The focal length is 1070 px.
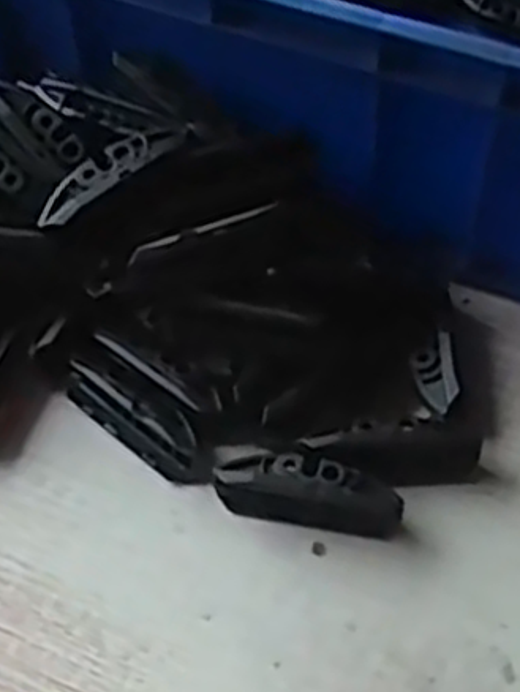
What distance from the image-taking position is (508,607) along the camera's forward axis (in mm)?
391

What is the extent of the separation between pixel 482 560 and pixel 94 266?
19.6cm

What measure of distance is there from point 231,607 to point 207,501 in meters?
0.04

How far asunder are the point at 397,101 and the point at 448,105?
0.81 inches

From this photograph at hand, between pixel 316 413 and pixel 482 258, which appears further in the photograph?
pixel 482 258

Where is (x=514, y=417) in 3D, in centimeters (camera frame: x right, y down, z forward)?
(10.6, 3.0, 44.3)

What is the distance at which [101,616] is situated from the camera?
391 mm

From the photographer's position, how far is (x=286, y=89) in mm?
442

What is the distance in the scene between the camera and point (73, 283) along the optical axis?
0.45 metres

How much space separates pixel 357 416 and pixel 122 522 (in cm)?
10.3

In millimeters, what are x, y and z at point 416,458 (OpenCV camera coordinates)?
(62, 45, 418)

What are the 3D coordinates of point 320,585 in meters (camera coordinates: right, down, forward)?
(0.022, 0.089, 0.397)

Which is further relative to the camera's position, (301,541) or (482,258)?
(482,258)

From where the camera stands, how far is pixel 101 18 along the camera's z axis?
0.46 m

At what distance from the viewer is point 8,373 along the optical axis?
445 mm

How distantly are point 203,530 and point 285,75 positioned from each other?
0.18 meters

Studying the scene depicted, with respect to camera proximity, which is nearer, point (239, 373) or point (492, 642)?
point (492, 642)

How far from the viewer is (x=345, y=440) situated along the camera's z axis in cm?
41.5

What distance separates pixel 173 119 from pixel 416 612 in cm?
22.7

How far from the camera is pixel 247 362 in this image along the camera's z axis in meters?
0.43

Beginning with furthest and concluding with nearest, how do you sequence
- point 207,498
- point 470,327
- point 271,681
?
point 470,327
point 207,498
point 271,681

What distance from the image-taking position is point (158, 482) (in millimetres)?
424

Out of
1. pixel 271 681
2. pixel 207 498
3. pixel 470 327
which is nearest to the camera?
pixel 271 681
